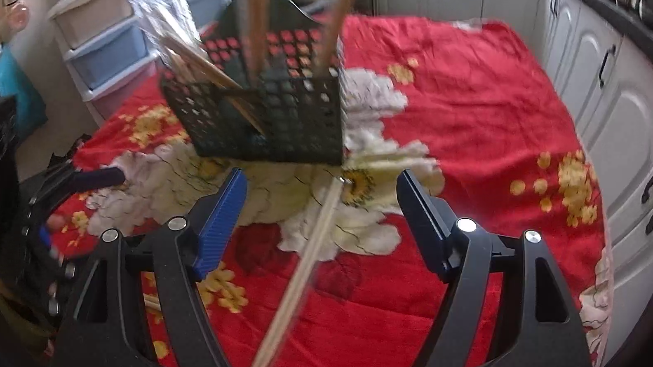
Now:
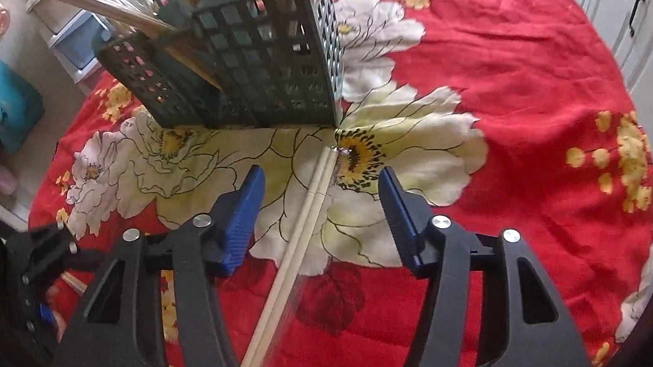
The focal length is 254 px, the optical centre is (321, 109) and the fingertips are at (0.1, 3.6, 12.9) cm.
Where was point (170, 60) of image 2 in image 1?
[229, 107]
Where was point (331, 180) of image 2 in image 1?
[338, 199]
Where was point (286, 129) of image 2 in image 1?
[306, 164]
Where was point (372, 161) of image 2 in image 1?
[365, 188]
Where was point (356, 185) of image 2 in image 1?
[355, 203]
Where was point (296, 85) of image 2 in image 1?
[318, 135]
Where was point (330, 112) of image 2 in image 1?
[339, 155]
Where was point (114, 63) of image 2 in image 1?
[175, 100]
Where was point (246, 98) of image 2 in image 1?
[281, 141]
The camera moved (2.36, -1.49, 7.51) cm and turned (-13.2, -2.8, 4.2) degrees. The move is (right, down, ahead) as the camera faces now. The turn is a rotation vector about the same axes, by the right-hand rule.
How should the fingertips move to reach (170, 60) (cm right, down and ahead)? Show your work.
In image 1: (229, 107)
Lens distortion: too large to triangulate
Estimated depth ≈ 14.2 cm
Right of the camera ≈ -9.8 cm
Down from the camera ≈ -3.2 cm
From the fingertips = (right, down, depth) − fingertips = (-9.8, -3.2, 14.2) − (0.1, 3.6, 12.9) = (-9.9, -6.8, 1.3) cm
Would closing now pinch that exact spot? no
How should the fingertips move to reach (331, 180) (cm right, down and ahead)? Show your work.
In image 1: (338, 199)
Lens distortion: too large to triangulate
Estimated depth ≈ 14.6 cm
Right of the camera = (x − centre x) × depth ÷ focal length = (331 − 321) × 14.6 ÷ 254 = 0.6 cm
Down from the camera = (y − centre y) × depth ÷ focal length = (180 − 109) × 14.6 ÷ 254 = 4.1 cm
From the fingertips = (right, down, depth) − fingertips = (0.6, 4.1, 14.6) − (0.1, 3.6, 12.9) = (0.5, 0.5, 1.7) cm
Would closing now pinch that exact spot? maybe
